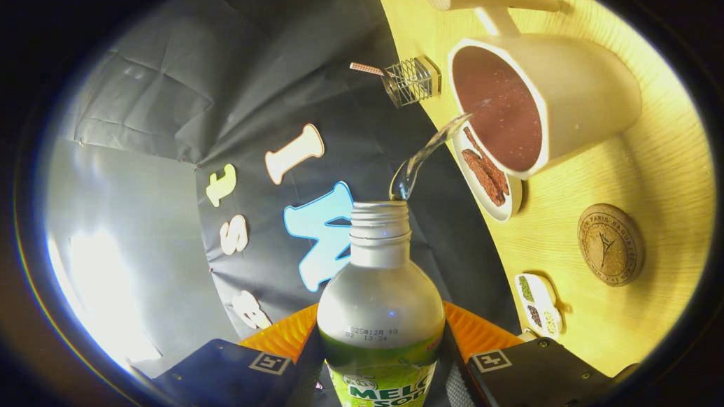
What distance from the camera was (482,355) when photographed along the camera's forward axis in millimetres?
58

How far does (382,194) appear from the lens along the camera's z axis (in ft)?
2.172

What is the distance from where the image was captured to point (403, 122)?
2.202 ft

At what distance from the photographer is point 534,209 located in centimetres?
23.0

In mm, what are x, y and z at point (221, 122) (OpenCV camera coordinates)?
(-720, -472, 933)

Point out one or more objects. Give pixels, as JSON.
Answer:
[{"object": "table", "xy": [634, 180]}]

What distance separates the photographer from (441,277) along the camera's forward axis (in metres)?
0.562

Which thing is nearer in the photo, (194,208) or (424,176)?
(424,176)

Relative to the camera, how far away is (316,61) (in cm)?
73.2

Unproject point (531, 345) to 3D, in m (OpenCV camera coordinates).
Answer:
(0.066, 0.065, 0.055)

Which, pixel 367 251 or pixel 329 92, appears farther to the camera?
pixel 329 92

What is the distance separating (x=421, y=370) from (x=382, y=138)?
2.274 ft

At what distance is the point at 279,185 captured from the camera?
0.829 metres

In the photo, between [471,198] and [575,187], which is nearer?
[575,187]

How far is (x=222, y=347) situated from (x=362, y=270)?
0.078 meters

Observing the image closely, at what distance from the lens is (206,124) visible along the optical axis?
92.4 centimetres

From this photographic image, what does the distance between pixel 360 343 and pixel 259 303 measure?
0.946 metres

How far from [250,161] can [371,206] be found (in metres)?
0.998
